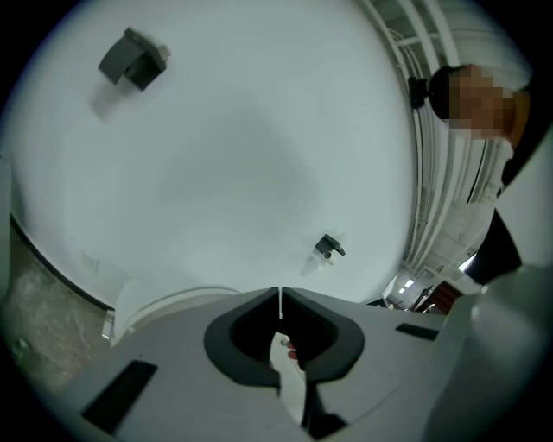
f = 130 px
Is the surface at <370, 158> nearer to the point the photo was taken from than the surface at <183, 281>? No
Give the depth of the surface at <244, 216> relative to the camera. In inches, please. 18.3 inches.
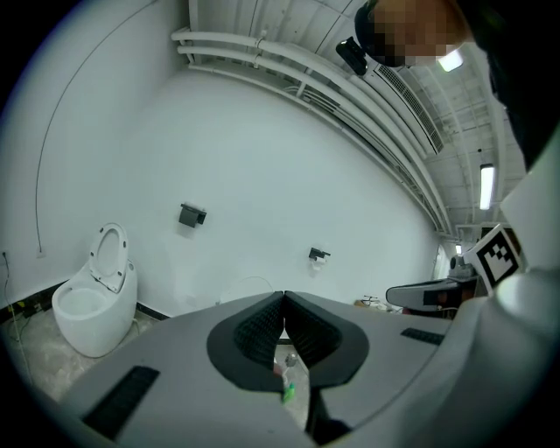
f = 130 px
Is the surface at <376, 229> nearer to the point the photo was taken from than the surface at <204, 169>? No
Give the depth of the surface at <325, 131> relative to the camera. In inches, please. 48.8 inches.
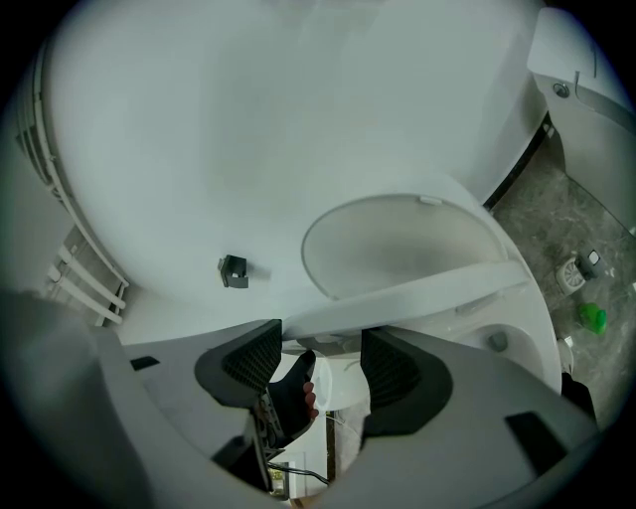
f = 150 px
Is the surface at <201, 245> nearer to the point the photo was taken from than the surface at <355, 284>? No
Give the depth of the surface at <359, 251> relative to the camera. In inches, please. 9.4 inches.
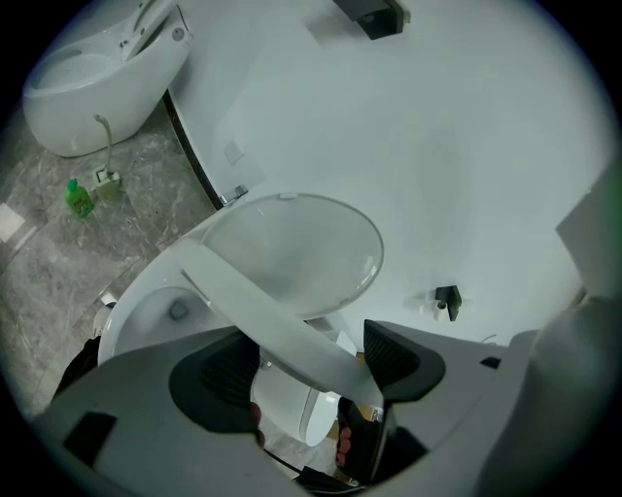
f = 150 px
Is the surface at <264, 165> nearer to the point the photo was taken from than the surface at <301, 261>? No
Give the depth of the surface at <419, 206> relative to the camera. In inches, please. 16.2 inches.
